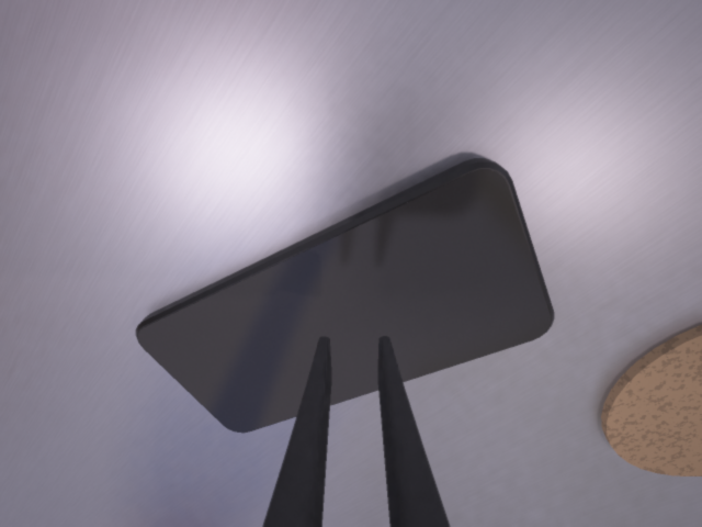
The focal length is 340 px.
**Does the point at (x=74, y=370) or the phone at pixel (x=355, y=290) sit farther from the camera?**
the point at (x=74, y=370)

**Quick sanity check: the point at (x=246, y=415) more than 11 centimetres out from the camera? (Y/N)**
Y

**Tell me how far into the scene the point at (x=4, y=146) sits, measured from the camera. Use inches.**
4.4 inches

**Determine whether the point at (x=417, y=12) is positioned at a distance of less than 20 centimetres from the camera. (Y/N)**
Y

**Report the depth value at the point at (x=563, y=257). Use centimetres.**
12.1 centimetres

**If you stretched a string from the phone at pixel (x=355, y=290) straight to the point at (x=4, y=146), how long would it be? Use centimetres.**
12.6 centimetres

